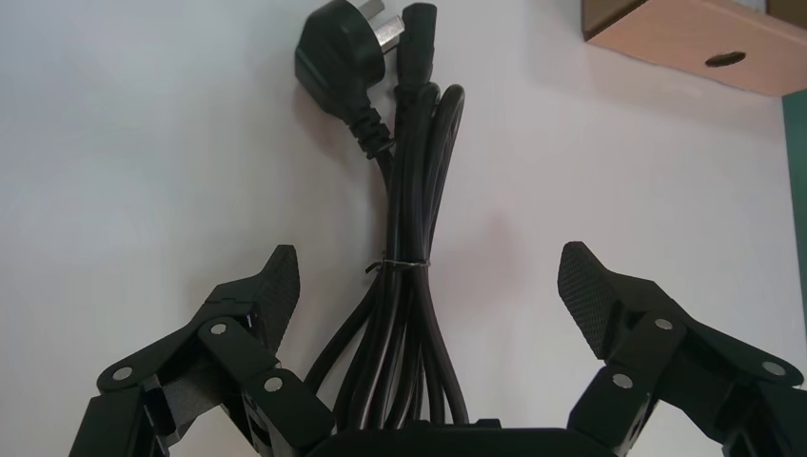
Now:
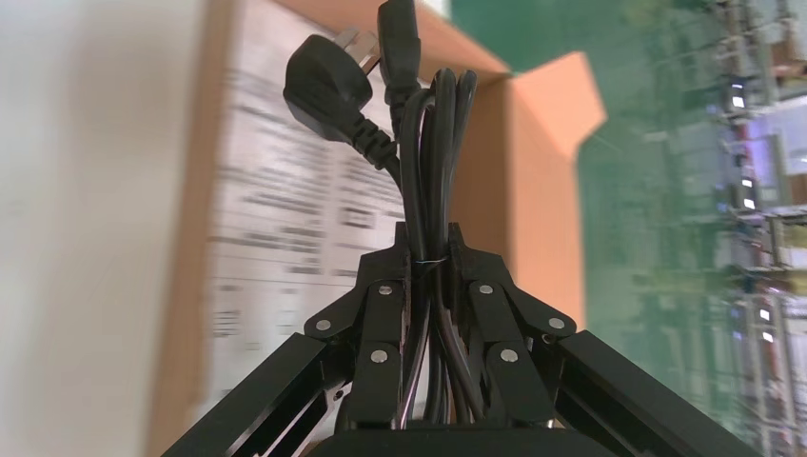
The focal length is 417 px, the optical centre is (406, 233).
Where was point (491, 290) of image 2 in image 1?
on the gripper
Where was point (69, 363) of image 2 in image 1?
out of view
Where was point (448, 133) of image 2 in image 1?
moved
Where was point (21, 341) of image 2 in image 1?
out of view
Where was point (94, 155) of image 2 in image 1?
out of view
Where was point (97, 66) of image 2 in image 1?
out of view
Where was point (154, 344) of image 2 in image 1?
out of view
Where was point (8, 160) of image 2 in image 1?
out of view
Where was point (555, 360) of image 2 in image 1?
on the gripper
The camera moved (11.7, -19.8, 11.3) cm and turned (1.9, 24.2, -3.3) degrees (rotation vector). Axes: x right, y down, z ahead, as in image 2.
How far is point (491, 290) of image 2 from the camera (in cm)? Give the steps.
Same point in image 1: it moves with the camera, so can't triangulate
Depth ≈ 10.8 cm
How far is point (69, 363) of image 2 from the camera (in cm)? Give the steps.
Same point in image 1: out of view, so can't triangulate
Depth ≈ 15.6 cm
